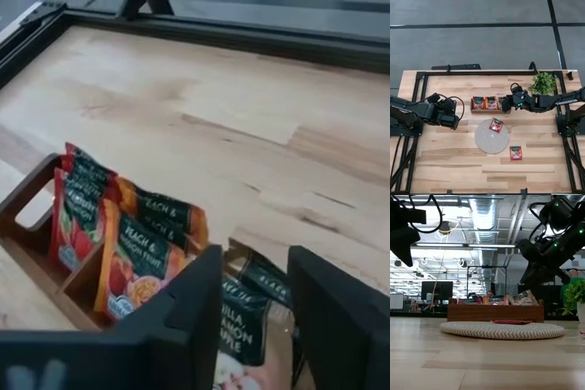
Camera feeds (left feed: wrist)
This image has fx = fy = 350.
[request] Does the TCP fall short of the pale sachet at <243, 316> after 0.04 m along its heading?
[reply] no
